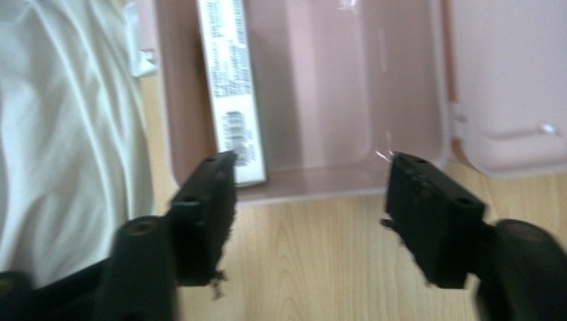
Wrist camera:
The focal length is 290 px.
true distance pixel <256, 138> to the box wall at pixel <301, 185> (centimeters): 8.5
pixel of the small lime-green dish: not visible
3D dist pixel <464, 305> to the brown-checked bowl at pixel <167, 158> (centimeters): not visible
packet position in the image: <230, 86>
